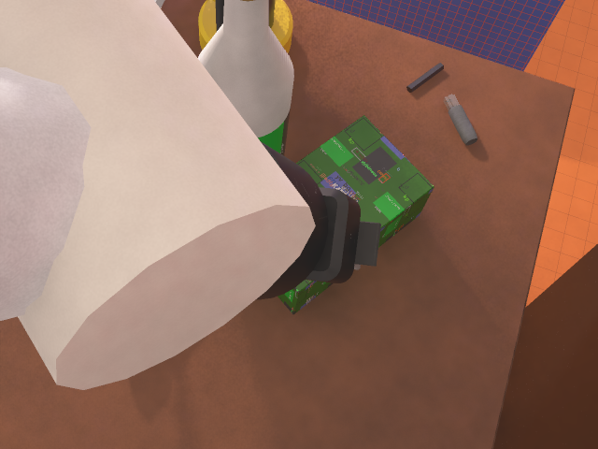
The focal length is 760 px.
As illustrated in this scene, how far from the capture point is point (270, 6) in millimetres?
750

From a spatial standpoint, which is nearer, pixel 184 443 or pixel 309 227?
pixel 309 227

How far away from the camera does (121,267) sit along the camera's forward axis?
0.620 feet

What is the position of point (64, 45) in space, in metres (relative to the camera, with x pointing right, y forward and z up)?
(-0.065, 0.211, 0.050)

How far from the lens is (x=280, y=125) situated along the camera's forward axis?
0.610 meters

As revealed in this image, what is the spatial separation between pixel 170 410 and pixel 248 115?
26.7 cm

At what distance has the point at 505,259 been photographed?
741 millimetres

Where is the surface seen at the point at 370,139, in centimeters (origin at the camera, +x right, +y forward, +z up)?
(6.7, 71.0, 7.9)

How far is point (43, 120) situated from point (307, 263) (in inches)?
6.75

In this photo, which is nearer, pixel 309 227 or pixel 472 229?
pixel 309 227

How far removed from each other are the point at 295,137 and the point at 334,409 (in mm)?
275

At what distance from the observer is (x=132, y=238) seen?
19.0 centimetres

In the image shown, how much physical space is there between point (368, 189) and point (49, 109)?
1.667 feet

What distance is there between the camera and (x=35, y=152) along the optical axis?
18.7 cm

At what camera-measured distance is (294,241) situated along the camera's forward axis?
243 millimetres

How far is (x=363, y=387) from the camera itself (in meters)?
0.679

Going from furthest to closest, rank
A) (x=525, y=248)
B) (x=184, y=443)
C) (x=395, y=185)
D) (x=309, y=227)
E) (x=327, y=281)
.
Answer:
(x=525, y=248) → (x=395, y=185) → (x=184, y=443) → (x=327, y=281) → (x=309, y=227)

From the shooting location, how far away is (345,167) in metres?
0.696

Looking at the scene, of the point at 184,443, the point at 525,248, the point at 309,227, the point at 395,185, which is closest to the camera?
the point at 309,227

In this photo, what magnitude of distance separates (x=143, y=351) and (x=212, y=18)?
60.5 cm

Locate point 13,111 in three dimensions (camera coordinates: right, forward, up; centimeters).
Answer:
(-7.1, 18.9, 2.8)

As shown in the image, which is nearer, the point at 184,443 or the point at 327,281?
the point at 327,281

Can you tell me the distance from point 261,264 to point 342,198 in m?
0.128
